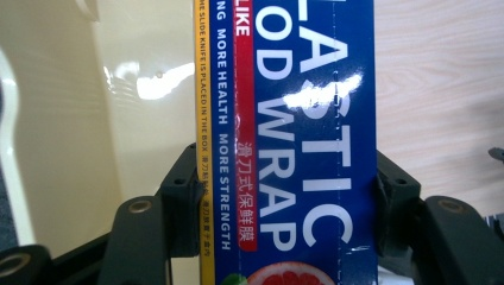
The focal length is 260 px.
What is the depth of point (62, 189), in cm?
21.9
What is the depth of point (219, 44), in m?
0.078
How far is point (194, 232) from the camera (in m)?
0.075
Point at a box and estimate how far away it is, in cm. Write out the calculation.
Position in the image: (284, 56)
Edges: (197, 143), (374, 140)
Size in pixels = √((374 − 197)² + (143 − 140)²) = 177 px
Actual size ≈ 5.5 cm
Depth = focal length × actual size / size in pixels = 260 × 5.5 / 177 = 8.1 cm
